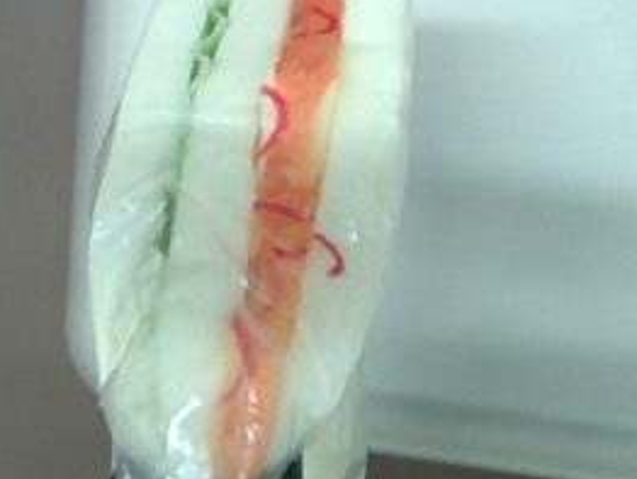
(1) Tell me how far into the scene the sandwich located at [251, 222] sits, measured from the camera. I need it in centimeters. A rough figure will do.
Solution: 14 cm
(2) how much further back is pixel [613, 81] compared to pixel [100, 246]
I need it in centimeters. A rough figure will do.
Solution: 19 cm
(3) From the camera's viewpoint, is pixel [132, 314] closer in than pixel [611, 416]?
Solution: Yes
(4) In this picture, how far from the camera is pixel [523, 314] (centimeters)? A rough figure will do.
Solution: 35 cm
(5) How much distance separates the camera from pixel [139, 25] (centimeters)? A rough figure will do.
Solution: 33 cm
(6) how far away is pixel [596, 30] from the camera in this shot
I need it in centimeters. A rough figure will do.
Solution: 32 cm
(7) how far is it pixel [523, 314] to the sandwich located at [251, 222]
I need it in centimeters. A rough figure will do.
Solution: 23 cm
